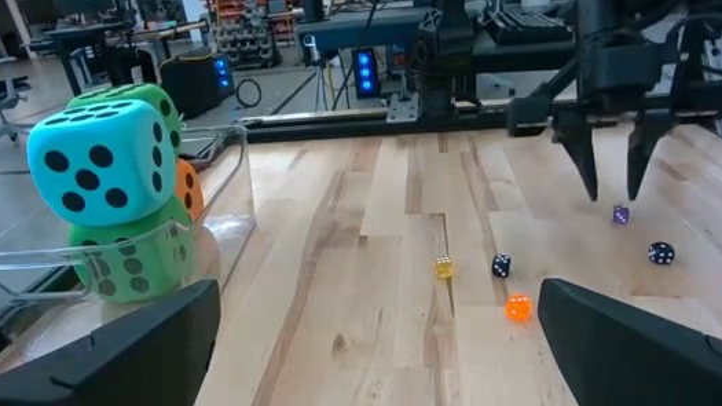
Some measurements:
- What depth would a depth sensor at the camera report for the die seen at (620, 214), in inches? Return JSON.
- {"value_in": 17.1}
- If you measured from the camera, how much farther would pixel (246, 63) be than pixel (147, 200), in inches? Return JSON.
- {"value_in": 172.6}
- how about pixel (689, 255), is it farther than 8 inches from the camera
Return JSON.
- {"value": true}
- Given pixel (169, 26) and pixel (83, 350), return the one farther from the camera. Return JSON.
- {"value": "pixel (169, 26)"}
